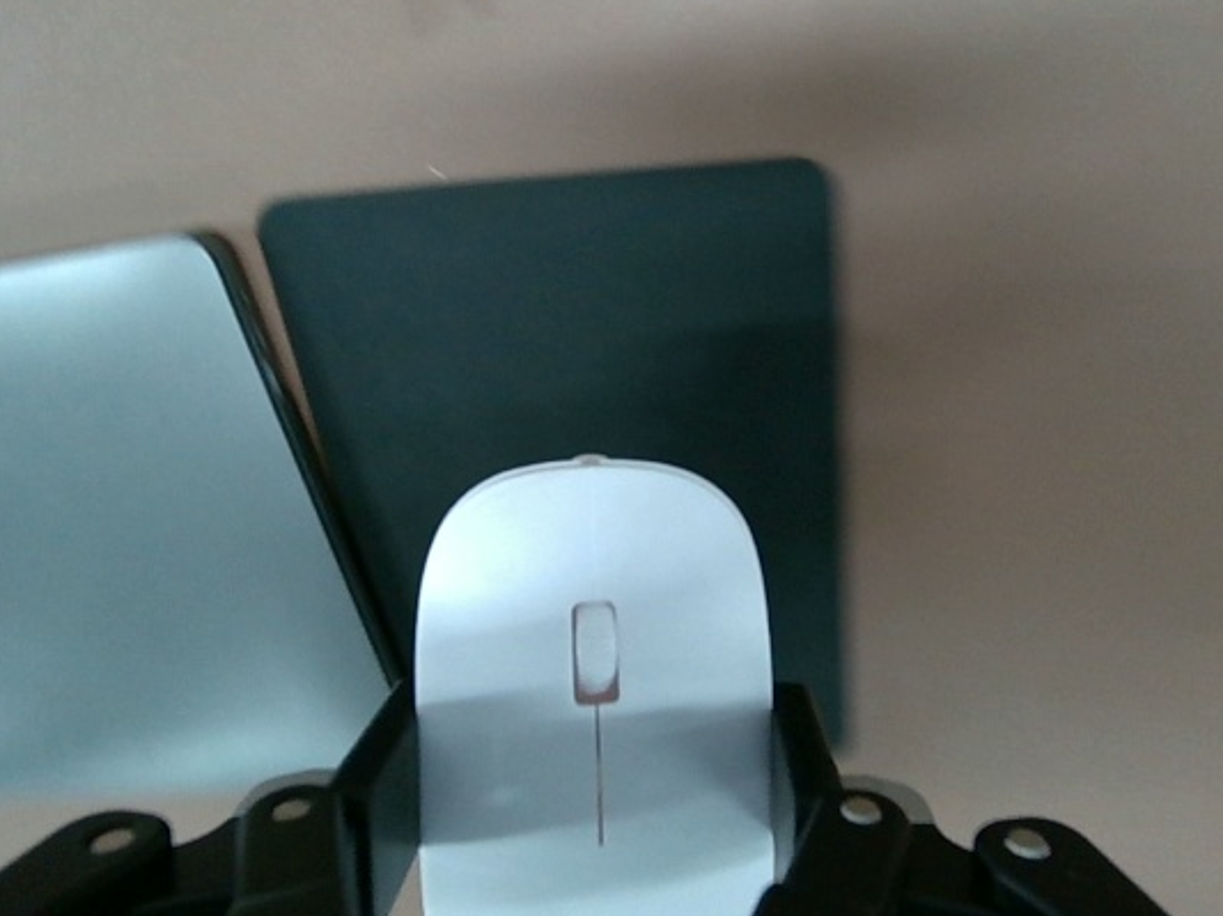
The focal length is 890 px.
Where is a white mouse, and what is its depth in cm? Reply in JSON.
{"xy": [595, 648], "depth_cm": 14.2}
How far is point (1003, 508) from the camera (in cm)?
26.0
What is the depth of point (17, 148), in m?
0.252
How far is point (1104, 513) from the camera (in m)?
0.256
